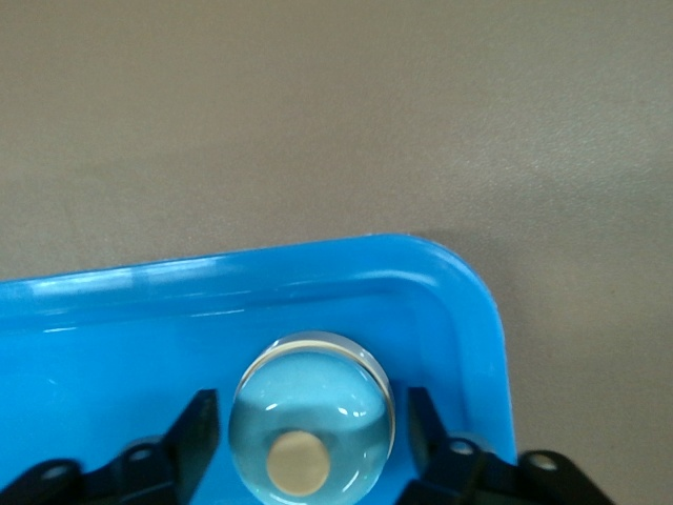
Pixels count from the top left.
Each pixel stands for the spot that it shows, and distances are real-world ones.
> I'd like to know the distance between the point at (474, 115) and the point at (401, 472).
I'd say 147 millimeters.
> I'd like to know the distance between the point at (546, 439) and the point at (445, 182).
I'd say 111 millimeters.
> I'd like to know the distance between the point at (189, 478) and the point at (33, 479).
I'd say 40 millimeters.
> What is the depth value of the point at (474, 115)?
158 millimeters.
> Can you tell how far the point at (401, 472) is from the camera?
Estimated at 166 millimeters.
